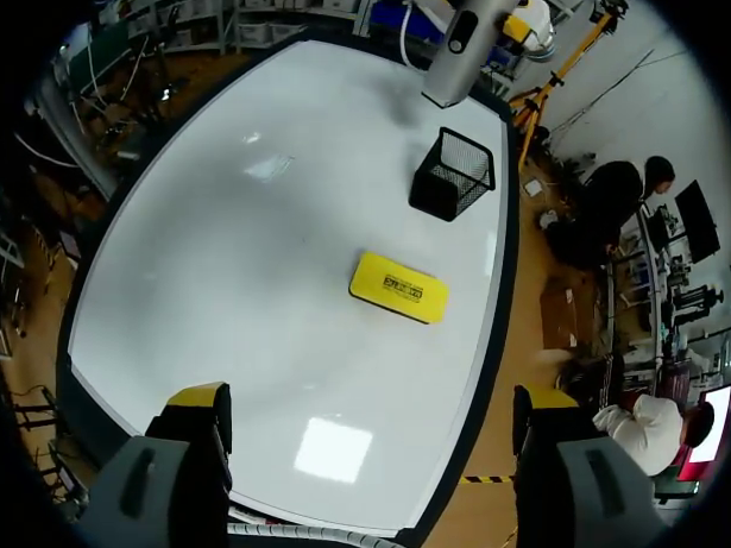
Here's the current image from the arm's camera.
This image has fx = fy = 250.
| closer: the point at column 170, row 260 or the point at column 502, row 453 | the point at column 170, row 260 |
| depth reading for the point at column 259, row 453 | 210 mm |
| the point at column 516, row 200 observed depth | 397 mm |
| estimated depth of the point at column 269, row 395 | 233 mm |
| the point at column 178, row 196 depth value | 268 mm |
